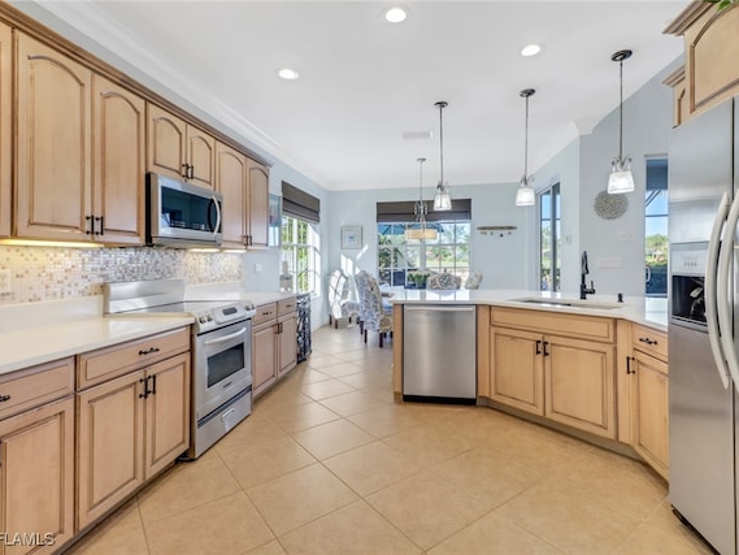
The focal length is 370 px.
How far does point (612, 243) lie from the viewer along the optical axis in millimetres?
4072

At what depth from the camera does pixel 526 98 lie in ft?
11.3

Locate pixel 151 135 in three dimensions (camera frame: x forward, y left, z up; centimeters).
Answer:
(240, 139, 91)

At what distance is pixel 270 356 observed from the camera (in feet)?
11.1

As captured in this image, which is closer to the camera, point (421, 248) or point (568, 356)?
point (568, 356)

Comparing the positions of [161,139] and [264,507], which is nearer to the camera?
[264,507]

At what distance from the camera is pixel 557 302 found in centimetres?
286

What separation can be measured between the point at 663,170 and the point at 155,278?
5.32 m

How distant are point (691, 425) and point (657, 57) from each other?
2866 millimetres

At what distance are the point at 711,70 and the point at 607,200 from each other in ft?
9.35

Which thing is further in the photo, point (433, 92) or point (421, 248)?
point (421, 248)

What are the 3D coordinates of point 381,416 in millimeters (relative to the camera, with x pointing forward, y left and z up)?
(2877, -96, -1087)

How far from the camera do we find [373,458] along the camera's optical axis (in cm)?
226

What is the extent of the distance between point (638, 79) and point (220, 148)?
369 centimetres

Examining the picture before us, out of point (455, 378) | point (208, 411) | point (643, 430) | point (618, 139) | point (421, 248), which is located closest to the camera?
point (643, 430)

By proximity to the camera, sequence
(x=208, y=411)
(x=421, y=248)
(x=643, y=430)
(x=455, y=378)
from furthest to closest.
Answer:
(x=421, y=248) > (x=455, y=378) > (x=208, y=411) > (x=643, y=430)

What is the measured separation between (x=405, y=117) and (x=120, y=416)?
353 cm

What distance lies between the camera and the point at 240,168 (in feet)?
11.4

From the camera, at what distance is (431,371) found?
3.09m

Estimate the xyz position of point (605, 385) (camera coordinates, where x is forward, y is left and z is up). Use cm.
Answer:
(226, -149, -68)

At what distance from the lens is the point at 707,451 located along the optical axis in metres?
1.44

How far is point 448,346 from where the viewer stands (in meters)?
3.03

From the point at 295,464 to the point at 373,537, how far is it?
0.76m
